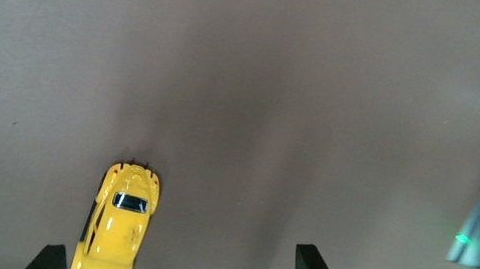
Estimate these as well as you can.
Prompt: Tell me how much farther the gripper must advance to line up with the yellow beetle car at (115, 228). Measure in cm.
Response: around 12.0 cm

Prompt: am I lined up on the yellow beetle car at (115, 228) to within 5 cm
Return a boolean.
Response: false

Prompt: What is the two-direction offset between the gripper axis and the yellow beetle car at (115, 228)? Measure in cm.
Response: 5.7 cm left, 4.0 cm down

